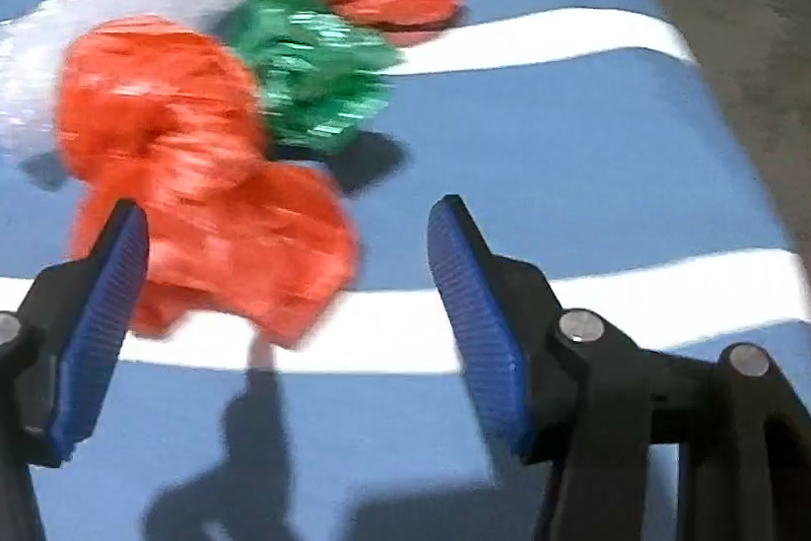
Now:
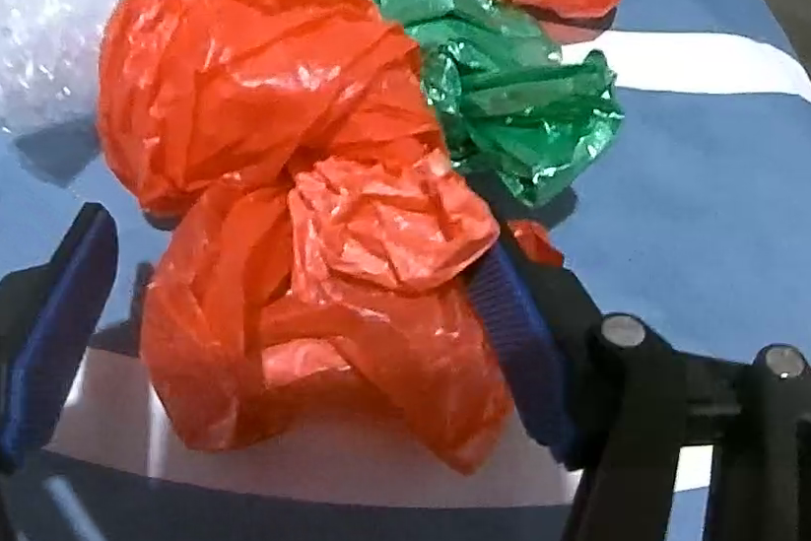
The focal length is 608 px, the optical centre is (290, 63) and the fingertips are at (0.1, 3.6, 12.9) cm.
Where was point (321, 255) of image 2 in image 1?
[158, 191]
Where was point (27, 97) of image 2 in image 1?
[23, 134]
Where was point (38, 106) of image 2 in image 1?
[32, 140]
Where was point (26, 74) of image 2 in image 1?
[23, 118]
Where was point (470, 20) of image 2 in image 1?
[295, 40]
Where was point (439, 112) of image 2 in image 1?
[273, 104]
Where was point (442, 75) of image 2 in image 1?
[273, 80]
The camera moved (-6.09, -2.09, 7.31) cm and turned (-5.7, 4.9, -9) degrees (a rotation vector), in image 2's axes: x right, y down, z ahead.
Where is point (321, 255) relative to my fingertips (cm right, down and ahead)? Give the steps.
Match in image 1: (158, 191)
Lens distortion: small
With the camera's turn undone = (158, 191) rotated by (5.7, -4.9, 9) degrees = (91, 105)
Parallax in x = 91 - 321 = -230 px
Pixels from centre = 91 - 290 = -199 px
Depth = (focal length × move right - pixels from centre × move ahead) / parallax = (608 × (-6.09) - (-199) × 7.31) / (-230) = (-3702.72 - (-1454.69)) / (-230) = -2248.03 / (-230) = 9.8 cm
Right of the camera = (x - centre x) × depth / focal length = (321 - 290) × 9.8 / 608 = 0.5 cm
Down from the camera = (y - centre y) × depth / focal length = (255 - 63) × 9.8 / 608 = 3.1 cm
From the fingertips = (right, down, depth) - fingertips = (0.5, 3.1, 9.8) - (0.1, 3.6, 12.9) = (0.4, -0.5, -3.1) cm
Would closing now pinch that exact spot? maybe
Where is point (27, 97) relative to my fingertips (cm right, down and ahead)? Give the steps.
Match in image 1: (23, 134)
Lens distortion: too large to triangulate
Depth ≈ 14.6 cm
Right of the camera ≈ -6.8 cm
Down from the camera ≈ 0.9 cm
From the fingertips = (right, down, depth) - fingertips = (-6.8, 0.9, 14.6) - (0.1, 3.6, 12.9) = (-6.9, -2.7, 1.7) cm
Would closing now pinch that exact spot? no
